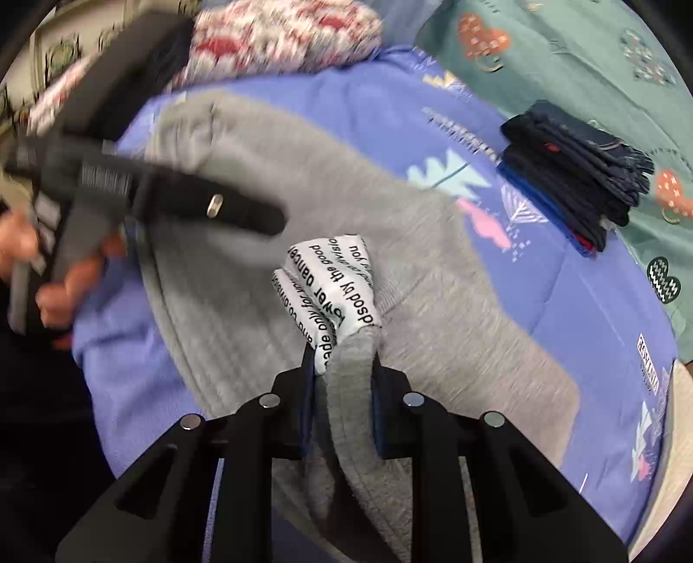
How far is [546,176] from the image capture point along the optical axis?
0.303m

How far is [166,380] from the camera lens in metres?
0.118

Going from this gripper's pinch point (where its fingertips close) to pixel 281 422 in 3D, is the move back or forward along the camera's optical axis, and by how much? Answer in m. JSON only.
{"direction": "back", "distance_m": 0.058}

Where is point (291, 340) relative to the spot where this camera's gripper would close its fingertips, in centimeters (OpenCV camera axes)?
(-3.0, -0.4, 1.5)

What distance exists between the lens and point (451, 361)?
5.51 inches

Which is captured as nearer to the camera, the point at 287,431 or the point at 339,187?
the point at 287,431

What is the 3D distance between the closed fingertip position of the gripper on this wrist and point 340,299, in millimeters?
34

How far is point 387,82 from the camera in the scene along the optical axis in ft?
1.500

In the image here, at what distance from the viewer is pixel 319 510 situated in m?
0.090

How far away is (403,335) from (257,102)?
268 millimetres

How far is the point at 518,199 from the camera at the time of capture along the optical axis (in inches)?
13.29

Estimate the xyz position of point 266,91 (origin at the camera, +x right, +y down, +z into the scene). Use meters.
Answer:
(-0.142, -0.353, 0.384)

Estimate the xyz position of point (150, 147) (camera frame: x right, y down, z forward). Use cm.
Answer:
(-20.1, -14.1, 19.6)

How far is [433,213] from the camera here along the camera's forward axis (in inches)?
8.60

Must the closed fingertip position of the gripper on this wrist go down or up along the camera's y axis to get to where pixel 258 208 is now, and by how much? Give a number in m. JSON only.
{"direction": "up", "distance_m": 0.071}

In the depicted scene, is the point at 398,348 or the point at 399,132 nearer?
the point at 398,348

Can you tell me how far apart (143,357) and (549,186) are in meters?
0.518

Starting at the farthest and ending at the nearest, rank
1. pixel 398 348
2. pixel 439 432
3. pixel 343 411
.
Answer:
1. pixel 398 348
2. pixel 343 411
3. pixel 439 432

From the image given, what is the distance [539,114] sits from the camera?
10.22 inches

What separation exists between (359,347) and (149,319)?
0.132 m

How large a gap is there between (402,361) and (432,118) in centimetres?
44.4

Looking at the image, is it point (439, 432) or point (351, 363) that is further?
point (351, 363)

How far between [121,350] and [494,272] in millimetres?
334

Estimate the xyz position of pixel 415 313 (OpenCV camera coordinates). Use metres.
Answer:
(0.043, 0.018, 0.153)

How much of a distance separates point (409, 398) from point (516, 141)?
0.435m

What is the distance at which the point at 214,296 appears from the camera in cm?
14.8

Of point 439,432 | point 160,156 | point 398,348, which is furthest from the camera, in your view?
point 160,156
